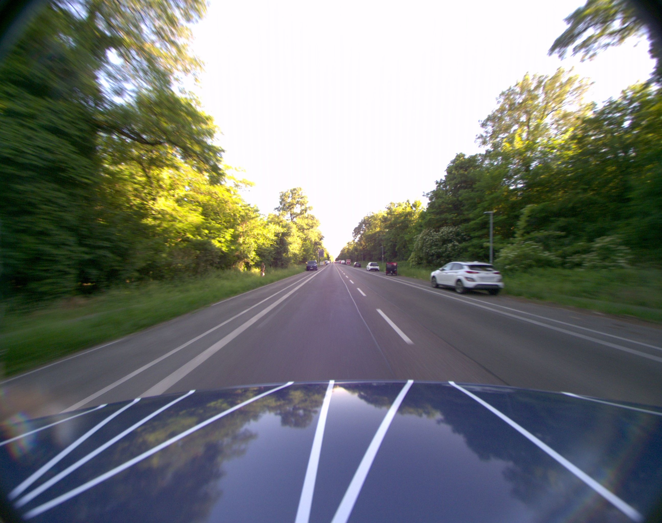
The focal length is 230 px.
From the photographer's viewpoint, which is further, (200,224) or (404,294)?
(200,224)

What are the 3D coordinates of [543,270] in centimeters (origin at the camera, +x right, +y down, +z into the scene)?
(1337, 39, 1473)

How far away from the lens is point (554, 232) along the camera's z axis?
19.1 metres

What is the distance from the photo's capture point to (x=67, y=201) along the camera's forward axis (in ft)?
29.0

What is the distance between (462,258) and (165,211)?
26.2 m

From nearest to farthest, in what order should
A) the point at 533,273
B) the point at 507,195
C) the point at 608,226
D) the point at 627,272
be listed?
the point at 627,272 < the point at 533,273 < the point at 608,226 < the point at 507,195

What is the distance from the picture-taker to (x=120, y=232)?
40.4ft

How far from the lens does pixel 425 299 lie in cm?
1012

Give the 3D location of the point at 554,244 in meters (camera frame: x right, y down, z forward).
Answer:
(16.87, -1.47, 17.67)

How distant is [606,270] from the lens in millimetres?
12975

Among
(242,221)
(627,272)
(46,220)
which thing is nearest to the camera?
(46,220)

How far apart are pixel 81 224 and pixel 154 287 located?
12.8ft

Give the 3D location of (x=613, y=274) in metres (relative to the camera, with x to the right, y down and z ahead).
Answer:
(15.06, 0.55, 12.44)

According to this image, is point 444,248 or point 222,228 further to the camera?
point 444,248

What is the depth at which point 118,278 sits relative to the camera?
11.5 metres

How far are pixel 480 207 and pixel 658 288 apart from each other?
18.2 metres

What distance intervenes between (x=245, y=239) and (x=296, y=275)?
7.68 metres

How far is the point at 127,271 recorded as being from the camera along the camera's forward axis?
12.2 metres

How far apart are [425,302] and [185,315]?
8925 mm

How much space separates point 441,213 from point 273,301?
26.1m

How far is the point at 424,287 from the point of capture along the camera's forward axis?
1476cm

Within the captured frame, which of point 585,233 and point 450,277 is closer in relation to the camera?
point 450,277

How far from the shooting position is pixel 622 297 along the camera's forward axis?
9289 mm
